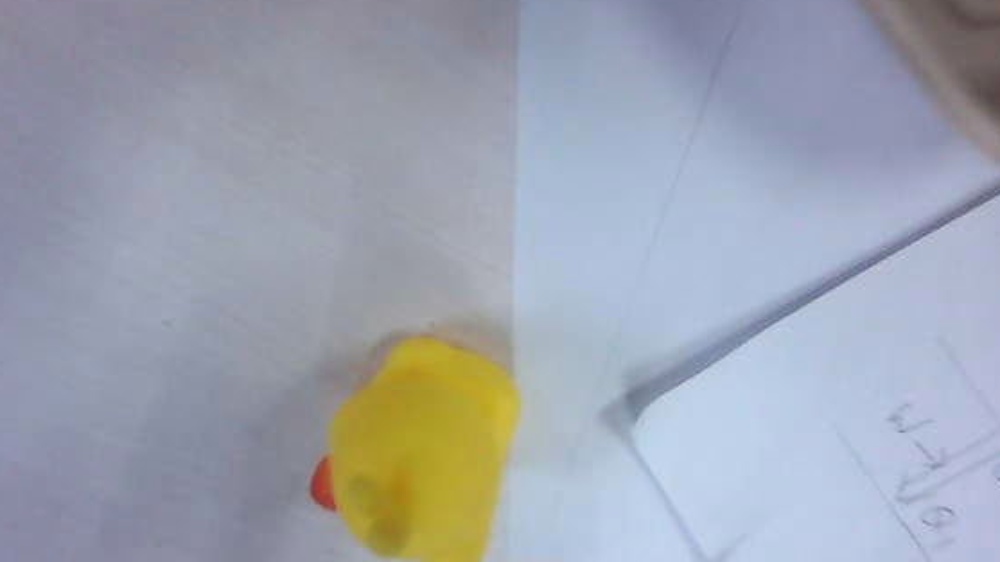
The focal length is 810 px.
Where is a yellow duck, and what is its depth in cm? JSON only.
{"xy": [410, 469], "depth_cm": 15.4}
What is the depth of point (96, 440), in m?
0.210
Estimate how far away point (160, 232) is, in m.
0.199
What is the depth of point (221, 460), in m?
0.209
